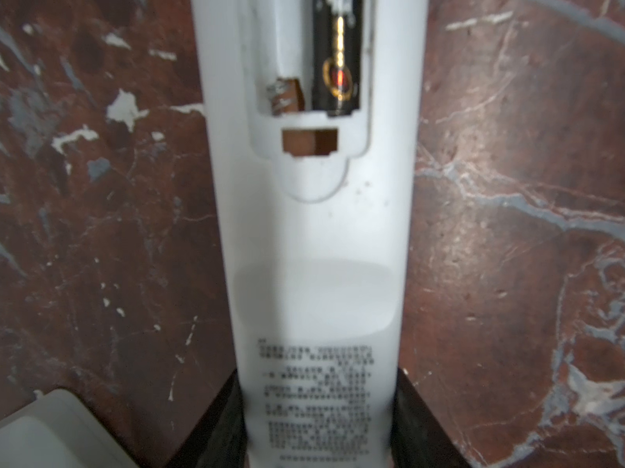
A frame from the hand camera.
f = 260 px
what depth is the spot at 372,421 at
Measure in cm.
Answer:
7.9 cm.
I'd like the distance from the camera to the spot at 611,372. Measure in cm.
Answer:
8.5 cm.
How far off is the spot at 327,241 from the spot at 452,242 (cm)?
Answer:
4.3 cm.
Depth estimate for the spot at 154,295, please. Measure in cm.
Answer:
9.8 cm.
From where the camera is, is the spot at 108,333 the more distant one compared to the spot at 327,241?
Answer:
Yes.
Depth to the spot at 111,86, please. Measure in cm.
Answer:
7.8 cm.
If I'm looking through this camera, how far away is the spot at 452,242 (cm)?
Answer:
7.9 cm.
